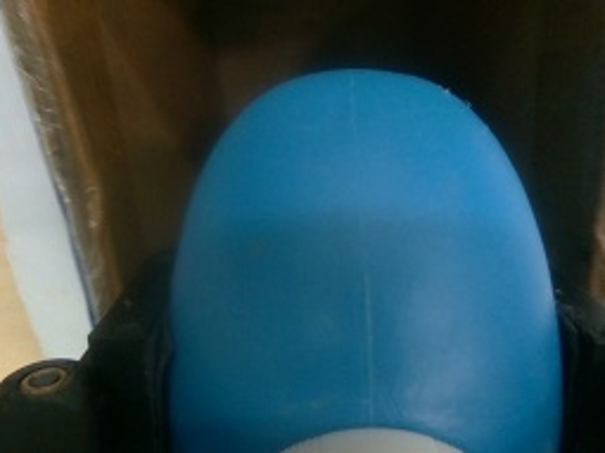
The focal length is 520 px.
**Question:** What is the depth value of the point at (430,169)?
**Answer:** In camera coordinates, the point at (430,169) has a depth of 7.6 centimetres.

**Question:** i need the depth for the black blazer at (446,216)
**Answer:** I can't see the black blazer here.

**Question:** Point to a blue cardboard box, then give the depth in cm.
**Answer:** There isn't a blue cardboard box in this view.

